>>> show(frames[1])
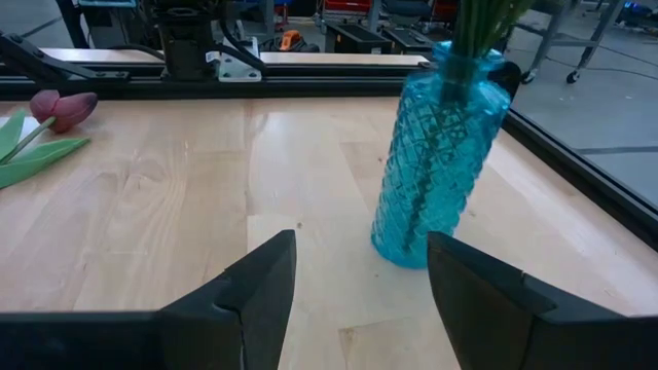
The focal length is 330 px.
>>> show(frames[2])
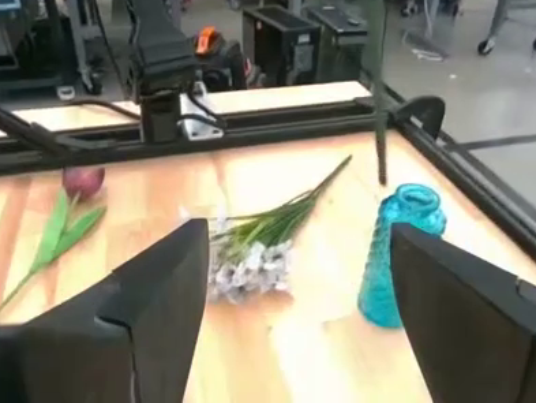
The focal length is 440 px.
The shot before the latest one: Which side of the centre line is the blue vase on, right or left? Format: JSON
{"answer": "right"}
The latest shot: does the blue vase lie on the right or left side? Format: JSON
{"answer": "right"}
